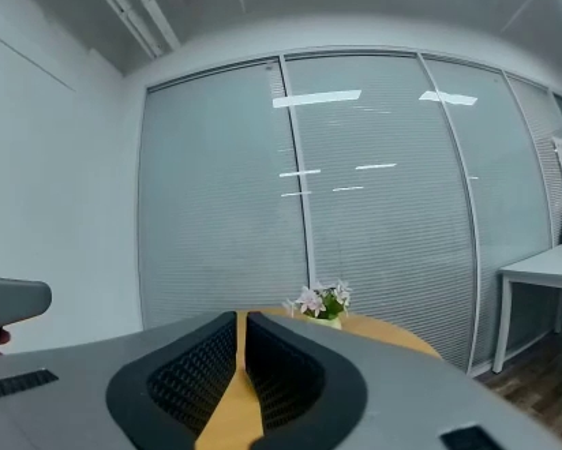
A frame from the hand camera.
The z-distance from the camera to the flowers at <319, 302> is 63.8 centimetres.
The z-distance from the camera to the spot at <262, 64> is 115.6 centimetres.
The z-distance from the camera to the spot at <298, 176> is 111.8 centimetres.
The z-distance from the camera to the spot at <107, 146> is 103.0 centimetres.
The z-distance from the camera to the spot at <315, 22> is 115.1 centimetres.
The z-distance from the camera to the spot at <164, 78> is 113.1 centimetres.
